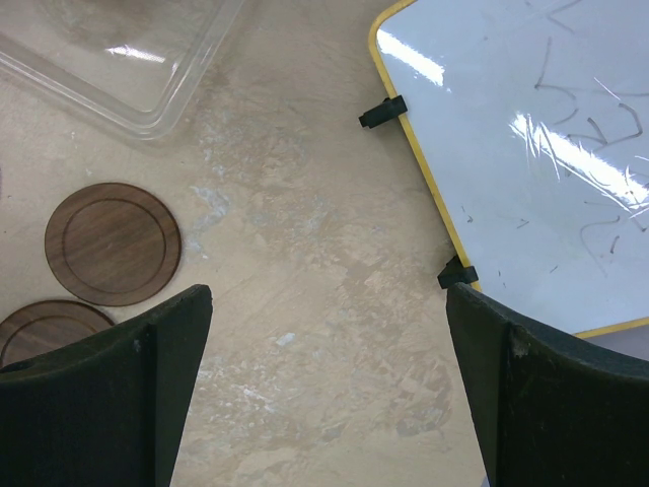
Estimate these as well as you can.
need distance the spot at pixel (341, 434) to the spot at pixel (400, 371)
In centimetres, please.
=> roughly 7.6 centimetres
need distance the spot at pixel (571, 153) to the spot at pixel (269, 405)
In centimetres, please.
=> roughly 30.5 centimetres
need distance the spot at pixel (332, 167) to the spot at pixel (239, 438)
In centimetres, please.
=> roughly 23.7 centimetres
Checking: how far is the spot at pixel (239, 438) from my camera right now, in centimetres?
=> roughly 33.0 centimetres
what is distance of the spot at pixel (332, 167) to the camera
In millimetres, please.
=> roughly 324 millimetres
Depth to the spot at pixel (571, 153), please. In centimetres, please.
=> roughly 28.4 centimetres
